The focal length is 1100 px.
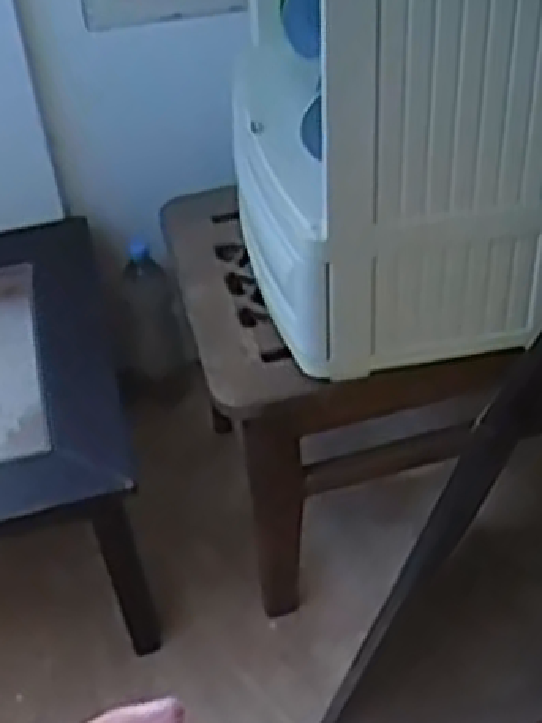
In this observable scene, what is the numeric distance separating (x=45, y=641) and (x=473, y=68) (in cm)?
99.3

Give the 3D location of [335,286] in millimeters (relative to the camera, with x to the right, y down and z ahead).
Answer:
(72, -84, 1217)

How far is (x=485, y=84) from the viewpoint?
107.4cm

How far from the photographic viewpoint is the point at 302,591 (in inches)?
62.14

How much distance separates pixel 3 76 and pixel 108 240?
0.311 metres

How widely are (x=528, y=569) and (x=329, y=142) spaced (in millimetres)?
777

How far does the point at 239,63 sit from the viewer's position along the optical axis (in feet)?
4.827

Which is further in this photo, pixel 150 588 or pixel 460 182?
pixel 150 588

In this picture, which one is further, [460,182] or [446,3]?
[460,182]

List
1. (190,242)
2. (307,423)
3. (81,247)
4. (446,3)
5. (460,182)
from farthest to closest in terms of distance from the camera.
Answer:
1. (81,247)
2. (190,242)
3. (307,423)
4. (460,182)
5. (446,3)

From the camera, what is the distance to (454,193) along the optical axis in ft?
3.752

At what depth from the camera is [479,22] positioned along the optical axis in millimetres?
1030

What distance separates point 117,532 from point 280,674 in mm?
294

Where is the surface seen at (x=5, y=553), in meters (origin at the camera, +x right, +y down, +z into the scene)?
(-0.377, 0.272, 1.611)

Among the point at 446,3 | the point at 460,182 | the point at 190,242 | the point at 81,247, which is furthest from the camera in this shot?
the point at 81,247

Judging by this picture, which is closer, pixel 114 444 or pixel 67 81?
pixel 114 444

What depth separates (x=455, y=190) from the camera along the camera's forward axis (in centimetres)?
114.2

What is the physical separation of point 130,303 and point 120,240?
0.357ft

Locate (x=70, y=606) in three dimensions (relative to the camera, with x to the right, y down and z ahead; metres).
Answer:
(-0.279, 0.342, 1.579)

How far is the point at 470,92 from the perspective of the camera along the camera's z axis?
1.082m

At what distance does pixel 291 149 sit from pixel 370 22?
0.220 m

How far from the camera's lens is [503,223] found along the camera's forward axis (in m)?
1.183

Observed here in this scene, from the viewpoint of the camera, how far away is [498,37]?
1.039m
